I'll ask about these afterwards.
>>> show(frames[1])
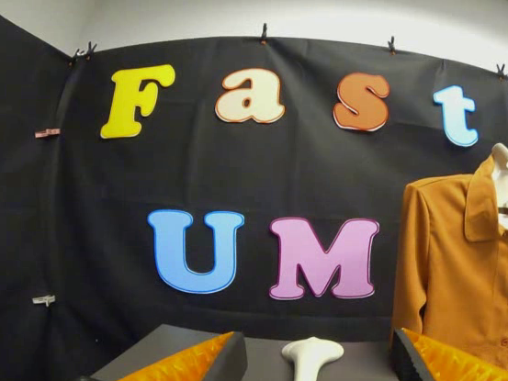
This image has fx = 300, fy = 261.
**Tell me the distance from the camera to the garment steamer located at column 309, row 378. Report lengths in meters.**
0.392

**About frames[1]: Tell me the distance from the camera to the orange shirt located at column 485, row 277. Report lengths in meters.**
0.373

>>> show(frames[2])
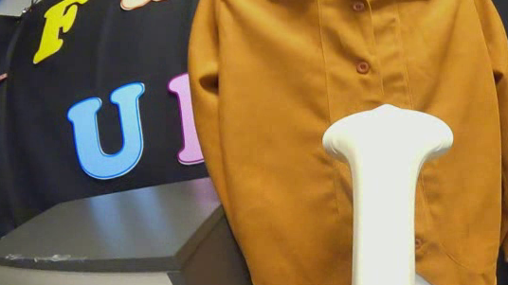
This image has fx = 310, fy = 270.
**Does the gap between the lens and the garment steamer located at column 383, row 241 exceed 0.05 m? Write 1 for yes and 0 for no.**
1

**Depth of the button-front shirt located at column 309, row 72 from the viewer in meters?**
0.380

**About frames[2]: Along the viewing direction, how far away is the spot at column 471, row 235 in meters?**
0.317

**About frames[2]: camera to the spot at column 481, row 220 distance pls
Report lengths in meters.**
0.316

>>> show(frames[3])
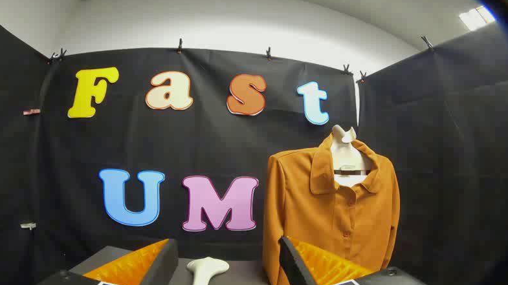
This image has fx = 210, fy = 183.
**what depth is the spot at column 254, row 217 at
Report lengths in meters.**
0.992

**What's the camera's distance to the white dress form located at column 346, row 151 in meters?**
0.550

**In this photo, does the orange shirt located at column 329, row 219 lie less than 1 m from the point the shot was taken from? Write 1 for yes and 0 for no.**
1

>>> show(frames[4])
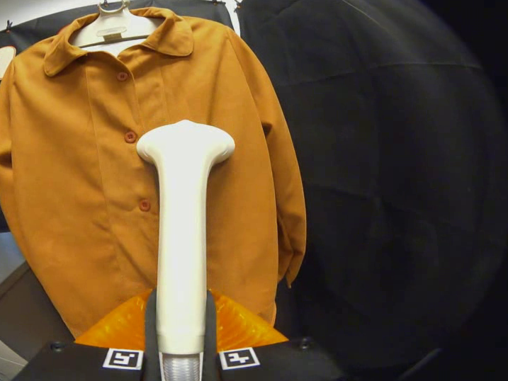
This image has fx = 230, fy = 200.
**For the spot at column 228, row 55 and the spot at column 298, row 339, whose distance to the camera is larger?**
spot at column 228, row 55

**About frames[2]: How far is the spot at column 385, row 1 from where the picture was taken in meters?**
0.357

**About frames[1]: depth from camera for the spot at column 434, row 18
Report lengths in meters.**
1.037

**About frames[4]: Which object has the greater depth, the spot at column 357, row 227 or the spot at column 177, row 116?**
spot at column 357, row 227

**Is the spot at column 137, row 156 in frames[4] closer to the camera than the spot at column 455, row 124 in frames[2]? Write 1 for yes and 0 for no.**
1

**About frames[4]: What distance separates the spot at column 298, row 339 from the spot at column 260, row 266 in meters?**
0.266

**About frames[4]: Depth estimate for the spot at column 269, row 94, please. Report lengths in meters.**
0.339

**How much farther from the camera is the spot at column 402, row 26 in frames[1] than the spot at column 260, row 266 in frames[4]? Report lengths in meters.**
0.710

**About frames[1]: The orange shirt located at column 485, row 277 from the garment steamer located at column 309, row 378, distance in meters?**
0.358

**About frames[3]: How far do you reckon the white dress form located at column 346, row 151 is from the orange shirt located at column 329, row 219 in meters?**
0.214

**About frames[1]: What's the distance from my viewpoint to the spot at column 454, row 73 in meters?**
0.990

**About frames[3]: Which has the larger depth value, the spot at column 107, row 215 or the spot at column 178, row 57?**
spot at column 178, row 57

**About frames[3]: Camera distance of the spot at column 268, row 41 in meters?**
1.228

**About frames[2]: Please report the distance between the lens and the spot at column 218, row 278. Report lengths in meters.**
0.323

